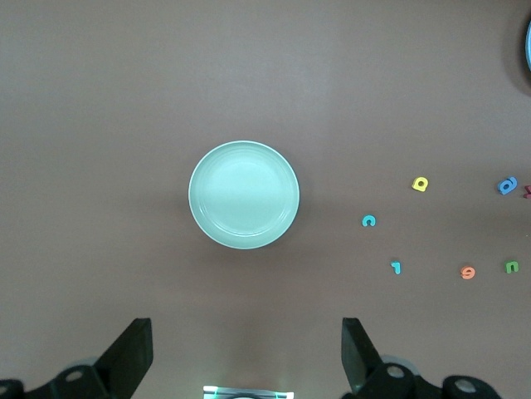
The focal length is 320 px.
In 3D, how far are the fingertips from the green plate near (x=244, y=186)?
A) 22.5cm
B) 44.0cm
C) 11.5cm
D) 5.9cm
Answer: B
